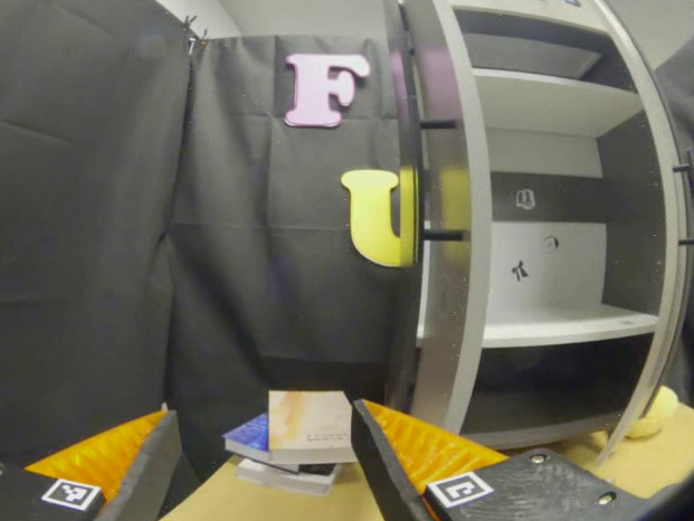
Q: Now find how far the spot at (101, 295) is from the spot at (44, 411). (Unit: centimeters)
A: 34.4 cm
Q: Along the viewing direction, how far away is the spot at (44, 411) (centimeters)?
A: 47.5 cm
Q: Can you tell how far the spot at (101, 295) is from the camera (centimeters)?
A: 67.1 cm
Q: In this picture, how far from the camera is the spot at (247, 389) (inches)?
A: 36.4 in
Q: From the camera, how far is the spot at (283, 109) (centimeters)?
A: 98.9 cm
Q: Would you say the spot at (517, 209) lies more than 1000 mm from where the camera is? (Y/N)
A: N
